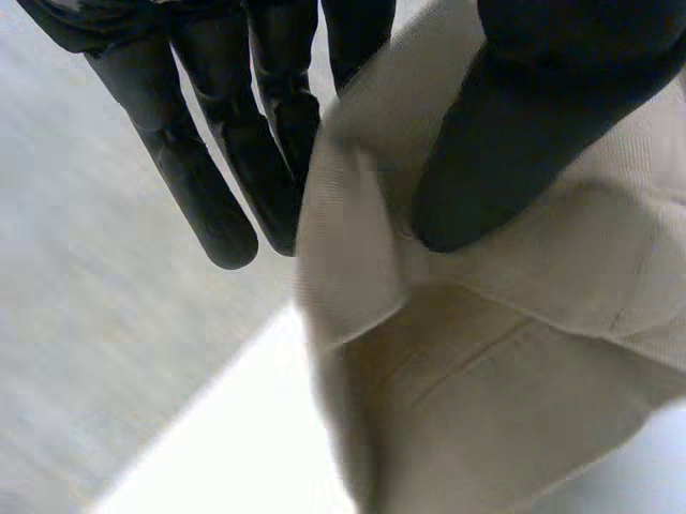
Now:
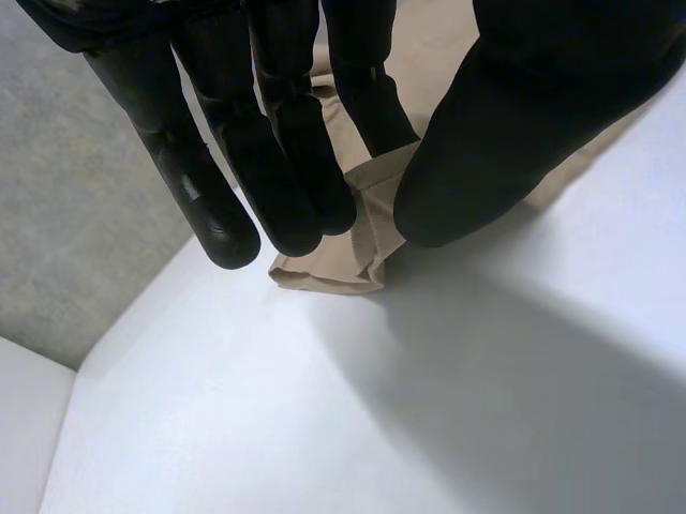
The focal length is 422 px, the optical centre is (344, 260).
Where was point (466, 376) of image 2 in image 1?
out of view
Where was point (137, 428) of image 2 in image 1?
out of view
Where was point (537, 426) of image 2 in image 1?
out of view
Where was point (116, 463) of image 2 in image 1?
out of view
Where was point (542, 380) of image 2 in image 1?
out of view
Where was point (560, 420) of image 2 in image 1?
out of view
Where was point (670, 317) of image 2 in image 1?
out of view
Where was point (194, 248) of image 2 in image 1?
[221, 430]
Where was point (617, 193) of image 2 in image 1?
out of view
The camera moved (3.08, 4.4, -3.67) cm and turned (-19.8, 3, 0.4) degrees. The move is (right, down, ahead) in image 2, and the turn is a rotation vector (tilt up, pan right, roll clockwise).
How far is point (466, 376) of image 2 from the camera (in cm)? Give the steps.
In image 1: out of view, so can't triangulate
Depth ≈ 18.5 cm
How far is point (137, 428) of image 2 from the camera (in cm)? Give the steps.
In image 1: out of view, so can't triangulate
Depth ≈ 37.0 cm
